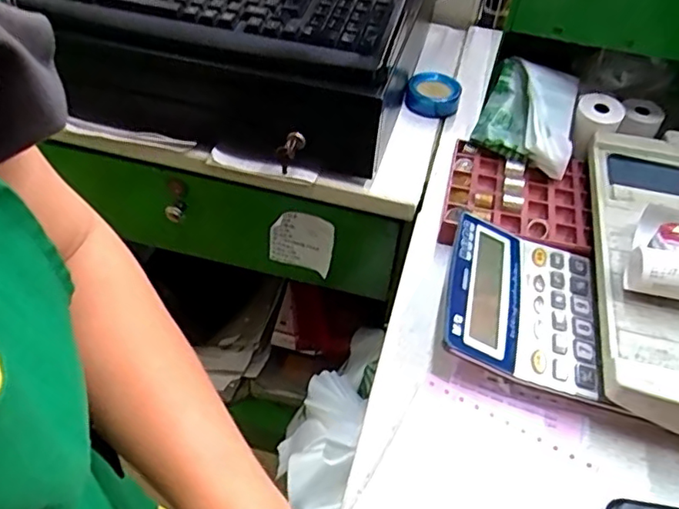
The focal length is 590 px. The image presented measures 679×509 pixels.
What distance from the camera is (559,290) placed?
52.4 centimetres

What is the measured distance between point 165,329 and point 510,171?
1.412 ft

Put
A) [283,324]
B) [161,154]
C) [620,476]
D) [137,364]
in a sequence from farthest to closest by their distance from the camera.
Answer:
[283,324] → [161,154] → [620,476] → [137,364]

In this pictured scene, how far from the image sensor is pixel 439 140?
2.423 feet

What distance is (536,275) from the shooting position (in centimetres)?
53.3

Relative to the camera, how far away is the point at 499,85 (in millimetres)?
666

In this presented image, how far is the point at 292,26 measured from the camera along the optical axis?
604mm

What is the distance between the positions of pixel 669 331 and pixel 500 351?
134 mm

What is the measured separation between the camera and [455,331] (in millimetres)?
463

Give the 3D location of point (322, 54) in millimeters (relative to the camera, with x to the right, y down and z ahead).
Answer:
(-16, -199, 584)

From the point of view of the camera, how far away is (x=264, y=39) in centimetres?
58.3

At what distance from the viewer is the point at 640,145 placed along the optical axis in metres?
0.639

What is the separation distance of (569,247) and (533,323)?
10.9 cm

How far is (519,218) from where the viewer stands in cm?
58.6

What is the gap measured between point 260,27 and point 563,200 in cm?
36.1

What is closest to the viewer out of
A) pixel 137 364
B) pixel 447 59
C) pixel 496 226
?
pixel 137 364

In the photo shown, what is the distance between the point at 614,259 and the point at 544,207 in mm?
100

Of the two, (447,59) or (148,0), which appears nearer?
(148,0)

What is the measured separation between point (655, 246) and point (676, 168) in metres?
0.175

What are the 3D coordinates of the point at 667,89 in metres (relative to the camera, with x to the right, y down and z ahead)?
(0.379, -0.191, 0.677)

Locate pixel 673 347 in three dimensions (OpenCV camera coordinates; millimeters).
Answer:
(257, 72, 452)

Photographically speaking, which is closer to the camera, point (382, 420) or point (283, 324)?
point (382, 420)

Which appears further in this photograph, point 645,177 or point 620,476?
point 645,177
